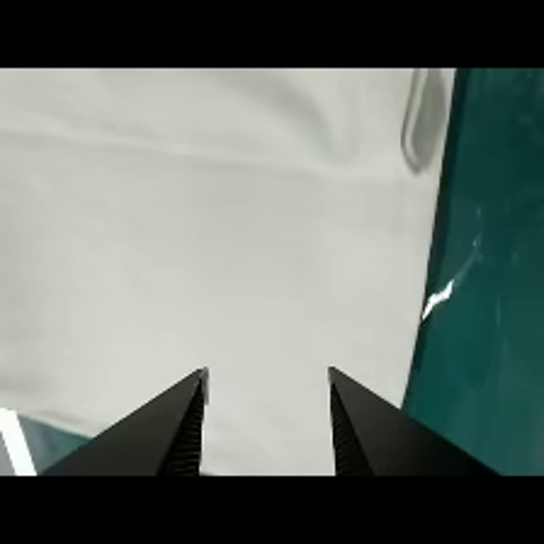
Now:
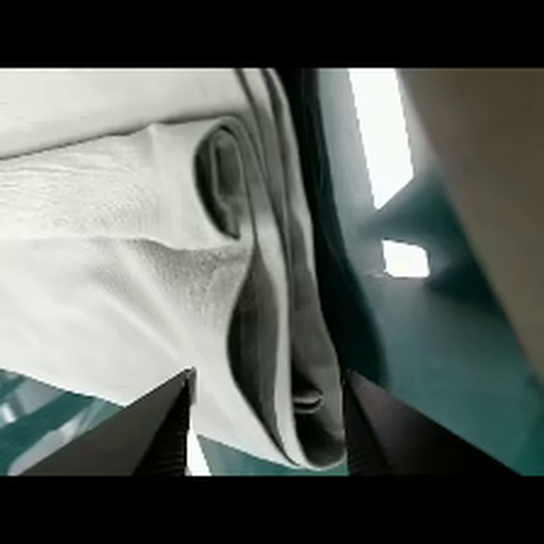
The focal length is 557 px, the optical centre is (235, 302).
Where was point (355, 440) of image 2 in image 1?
on the gripper
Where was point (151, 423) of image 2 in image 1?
on the gripper
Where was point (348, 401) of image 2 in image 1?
on the gripper
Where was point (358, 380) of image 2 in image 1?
on the gripper
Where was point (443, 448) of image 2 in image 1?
on the gripper
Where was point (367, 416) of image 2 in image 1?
on the gripper
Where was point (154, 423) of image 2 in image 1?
on the gripper
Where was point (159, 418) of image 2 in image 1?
on the gripper
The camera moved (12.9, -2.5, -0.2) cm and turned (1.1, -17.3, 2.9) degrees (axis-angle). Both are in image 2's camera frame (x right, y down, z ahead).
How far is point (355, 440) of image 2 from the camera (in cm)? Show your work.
Match in image 1: it moves with the camera, so can't triangulate
Depth by eye: about 16.2 cm
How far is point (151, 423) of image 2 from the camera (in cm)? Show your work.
Match in image 1: it moves with the camera, so can't triangulate
Depth by eye: about 12.5 cm
